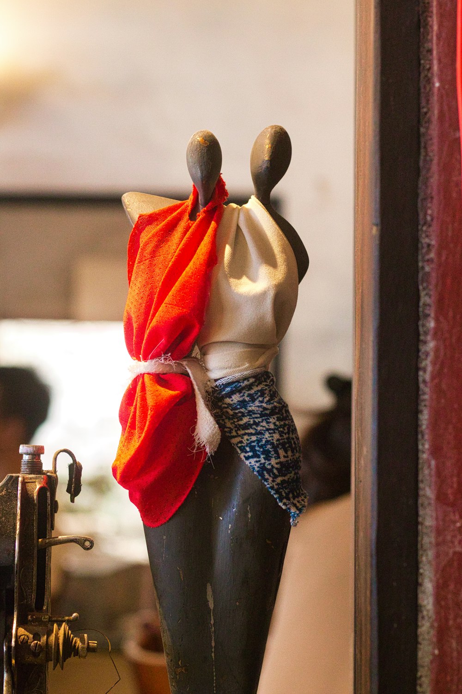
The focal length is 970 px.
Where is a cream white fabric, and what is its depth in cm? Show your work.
Position in the image: (248, 293)
Endpoints: (236, 373), (261, 204)
Size in pixels = sqrt((261 - 236)**2 + (373 - 204)**2) = 171 px
Real size ~ 10.3 cm
Depth = focal length * real size / size in pixels = 970 * 10.3 / 171 = 58.4 cm
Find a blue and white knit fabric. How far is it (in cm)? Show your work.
Position in the image: (263, 434)
Endpoints: (234, 376), (300, 512)
Size in pixels = sqrt((300 - 234)**2 + (512 - 376)**2) = 151 px
Real size ~ 9.0 cm
Depth = focal length * real size / size in pixels = 970 * 9.0 / 151 = 57.8 cm
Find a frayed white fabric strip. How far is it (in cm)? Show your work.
Position in the image: (200, 392)
Endpoints: (163, 355), (219, 443)
Size in pixels = sqrt((219 - 163)**2 + (443 - 355)**2) = 104 px
Real size ~ 6.2 cm
Depth = focal length * real size / size in pixels = 970 * 6.2 / 104 = 57.8 cm
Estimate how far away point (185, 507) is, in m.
0.579
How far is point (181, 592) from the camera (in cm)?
57.9
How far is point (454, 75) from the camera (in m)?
0.510
